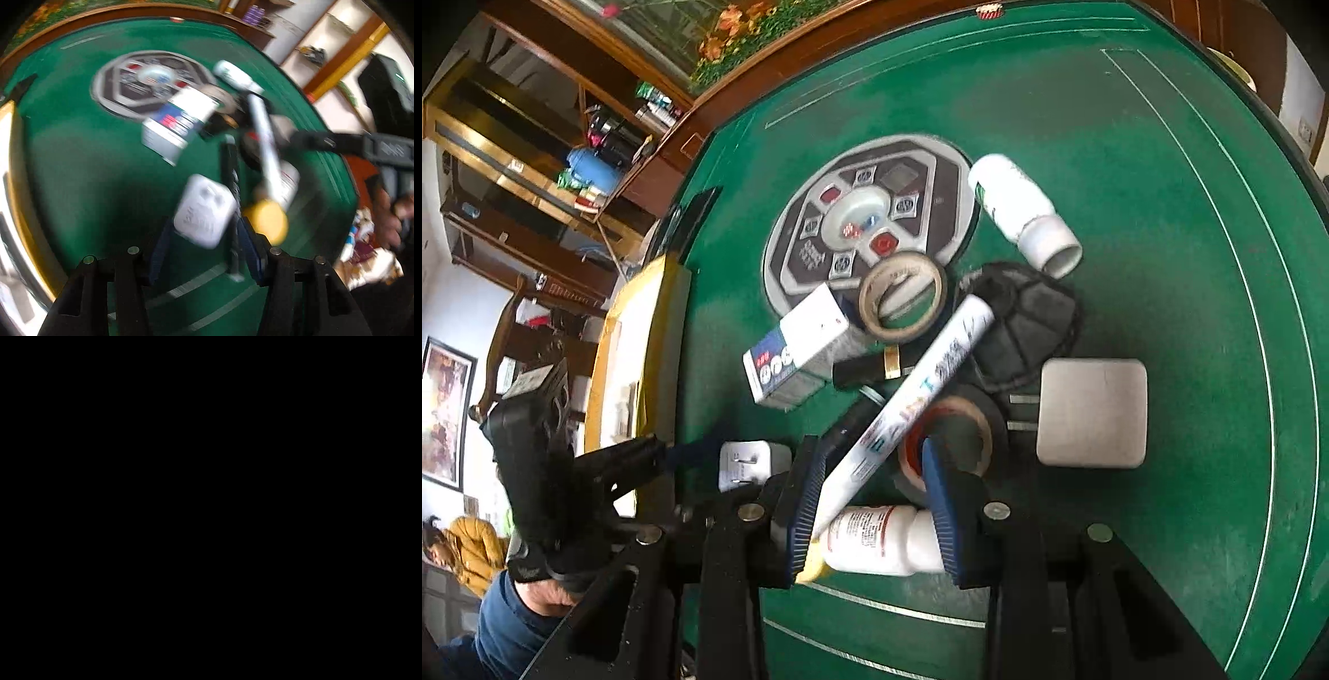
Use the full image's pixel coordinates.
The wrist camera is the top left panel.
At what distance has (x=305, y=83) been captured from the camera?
37.71 inches

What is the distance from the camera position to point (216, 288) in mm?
125

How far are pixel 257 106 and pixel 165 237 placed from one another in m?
0.185

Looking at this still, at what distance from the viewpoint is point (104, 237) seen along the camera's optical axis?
109mm

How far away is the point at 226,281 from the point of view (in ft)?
0.431

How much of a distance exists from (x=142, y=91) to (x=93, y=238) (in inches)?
7.12

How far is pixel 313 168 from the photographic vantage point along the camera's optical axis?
241 mm

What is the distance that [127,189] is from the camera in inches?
5.17

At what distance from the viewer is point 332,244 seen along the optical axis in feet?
0.657

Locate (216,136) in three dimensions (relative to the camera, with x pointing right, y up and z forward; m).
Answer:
(0.014, 0.049, 0.184)

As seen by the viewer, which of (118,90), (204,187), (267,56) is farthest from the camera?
(267,56)

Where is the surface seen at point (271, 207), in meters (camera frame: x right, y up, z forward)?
(0.064, -0.029, 0.141)

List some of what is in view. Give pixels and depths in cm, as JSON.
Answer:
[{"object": "white plug adapter", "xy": [204, 222], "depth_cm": 11.6}, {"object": "green table", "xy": [77, 181], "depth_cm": 11.5}]

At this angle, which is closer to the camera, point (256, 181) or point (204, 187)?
point (204, 187)

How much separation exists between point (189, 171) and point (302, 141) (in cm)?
12.3

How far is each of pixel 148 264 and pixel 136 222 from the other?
6.8cm

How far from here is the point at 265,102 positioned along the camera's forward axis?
204 mm
